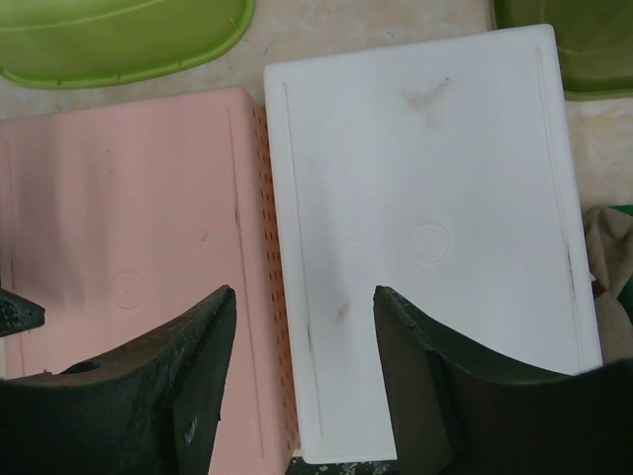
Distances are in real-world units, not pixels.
Length of the straight line joining the spot at <270, 448> and the spot at <282, 348>?
63 mm

Distance from the spot at <483, 71> to the spot at <182, 53>?
252 mm

How much distance lies between the spot at <429, 280> and the spot at <441, 54>, point to point?
145 mm

What's the depth of the spot at <441, 54> in this frame?
249 mm

Which is the more distant of the spot at <182, 53> and the spot at <429, 280>?
the spot at <182, 53>

